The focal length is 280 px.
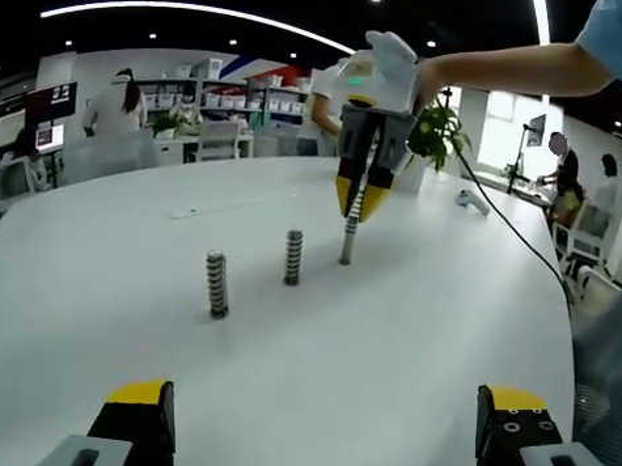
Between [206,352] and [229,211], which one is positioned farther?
[229,211]

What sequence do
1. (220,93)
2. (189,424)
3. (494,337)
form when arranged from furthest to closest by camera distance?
(220,93) > (494,337) > (189,424)

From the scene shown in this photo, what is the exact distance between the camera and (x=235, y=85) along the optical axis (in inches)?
206.96

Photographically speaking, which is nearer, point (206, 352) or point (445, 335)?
point (206, 352)

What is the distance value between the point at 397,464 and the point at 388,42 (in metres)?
0.302

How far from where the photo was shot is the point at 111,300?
0.701 ft

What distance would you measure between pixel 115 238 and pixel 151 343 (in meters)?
0.242

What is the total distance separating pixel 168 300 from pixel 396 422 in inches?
8.54

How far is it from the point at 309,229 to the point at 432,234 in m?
0.234

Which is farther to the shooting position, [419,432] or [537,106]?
[537,106]

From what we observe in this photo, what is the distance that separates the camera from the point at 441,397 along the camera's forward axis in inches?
6.05

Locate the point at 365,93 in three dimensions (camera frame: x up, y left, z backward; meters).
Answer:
(0.122, -0.045, -0.216)

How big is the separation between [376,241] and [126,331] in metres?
0.351

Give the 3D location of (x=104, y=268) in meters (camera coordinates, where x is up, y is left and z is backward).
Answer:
(-0.035, 0.249, -0.261)

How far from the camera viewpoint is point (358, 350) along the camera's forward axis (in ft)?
0.650

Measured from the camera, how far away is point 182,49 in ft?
13.970

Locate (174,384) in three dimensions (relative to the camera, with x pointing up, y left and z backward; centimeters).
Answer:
(-9.7, 9.3, -14.7)

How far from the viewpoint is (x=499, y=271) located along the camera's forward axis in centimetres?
36.1

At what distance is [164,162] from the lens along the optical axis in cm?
249.9

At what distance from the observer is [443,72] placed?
250 mm

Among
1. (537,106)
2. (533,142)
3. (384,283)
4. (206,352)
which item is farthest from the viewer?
(537,106)

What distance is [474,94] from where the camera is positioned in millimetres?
4530

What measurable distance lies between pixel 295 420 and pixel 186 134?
3709 mm
